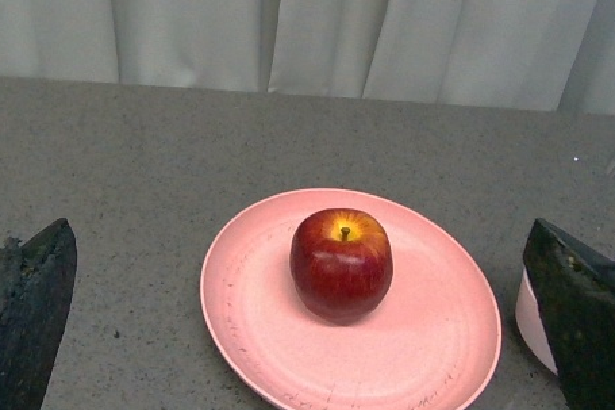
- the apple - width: 7.4 centimetres
